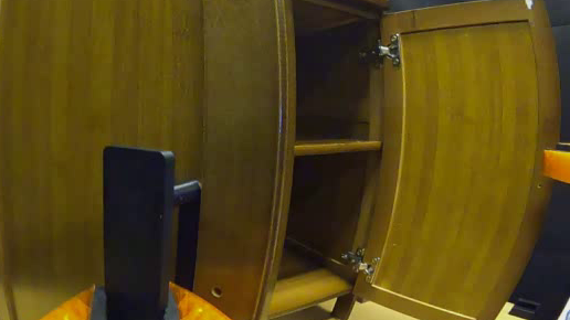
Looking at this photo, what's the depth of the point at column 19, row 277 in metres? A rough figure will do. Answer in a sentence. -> The distance between the lens and the point at column 19, row 277 is 0.25 m.
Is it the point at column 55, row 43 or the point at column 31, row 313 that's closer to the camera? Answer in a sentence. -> Checking the point at column 55, row 43 against the point at column 31, row 313, the one with less depth is the point at column 55, row 43.
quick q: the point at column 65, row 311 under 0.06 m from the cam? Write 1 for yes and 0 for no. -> 0
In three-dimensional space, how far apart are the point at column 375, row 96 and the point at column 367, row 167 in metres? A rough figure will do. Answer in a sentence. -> Between the point at column 375, row 96 and the point at column 367, row 167, the distance is 0.13 m.
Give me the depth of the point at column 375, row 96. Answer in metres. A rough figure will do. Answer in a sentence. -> The estimated depth of the point at column 375, row 96 from the camera is 0.58 m.
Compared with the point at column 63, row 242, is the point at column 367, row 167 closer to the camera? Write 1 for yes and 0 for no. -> 0
